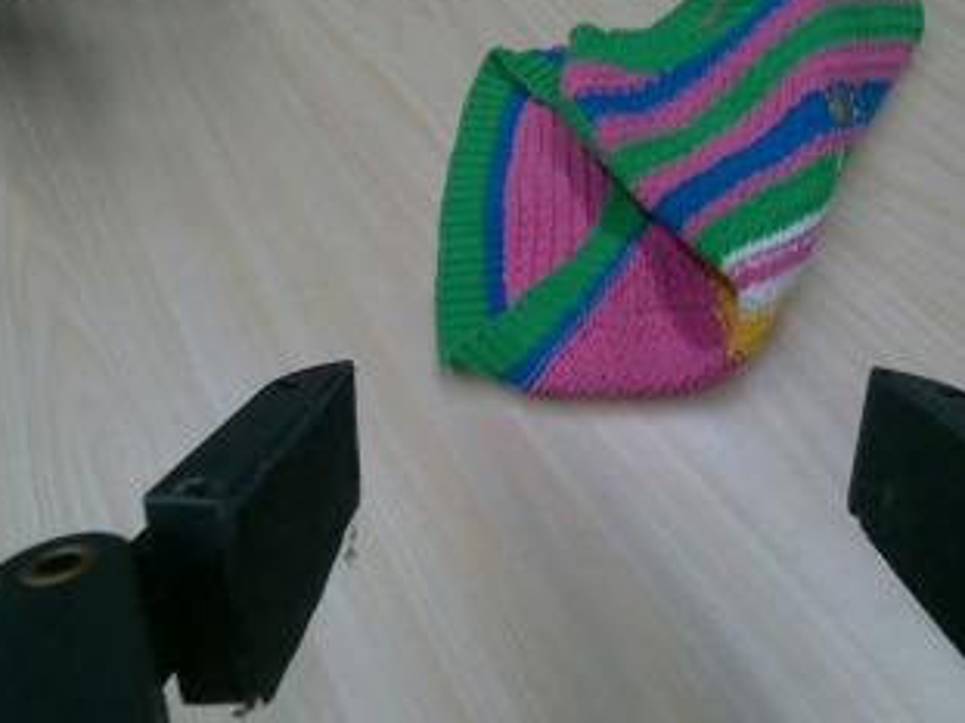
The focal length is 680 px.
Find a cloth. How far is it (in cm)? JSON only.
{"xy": [659, 197], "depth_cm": 21.5}
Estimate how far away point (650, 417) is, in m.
0.211
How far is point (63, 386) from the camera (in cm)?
23.0
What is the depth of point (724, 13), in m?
0.258
